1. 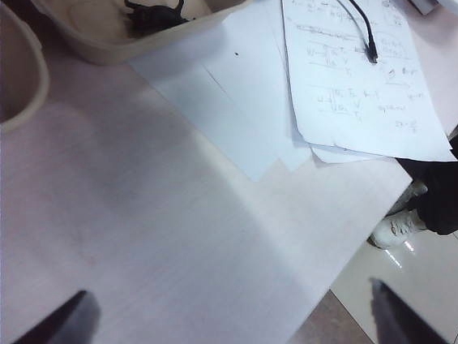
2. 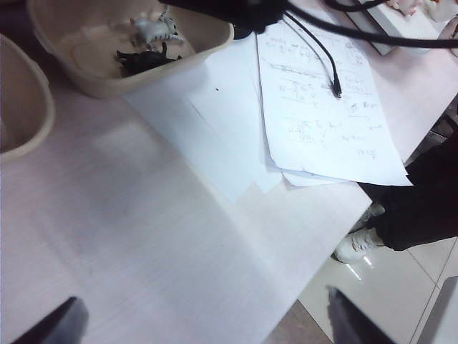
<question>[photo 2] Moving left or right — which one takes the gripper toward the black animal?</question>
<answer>left</answer>
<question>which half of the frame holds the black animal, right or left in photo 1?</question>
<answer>left</answer>
